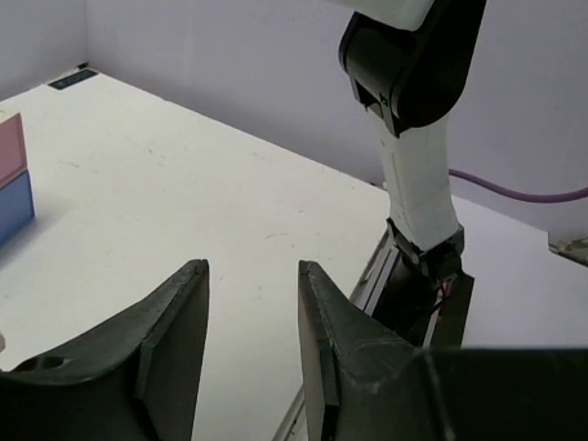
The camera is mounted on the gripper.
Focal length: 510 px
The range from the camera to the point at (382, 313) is 66 centimetres.
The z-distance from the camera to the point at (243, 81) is 95 centimetres.
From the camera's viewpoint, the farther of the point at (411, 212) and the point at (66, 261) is the point at (66, 261).
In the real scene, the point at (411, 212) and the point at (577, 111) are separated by 40 centimetres, point to point.
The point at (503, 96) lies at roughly 79 centimetres from the camera.
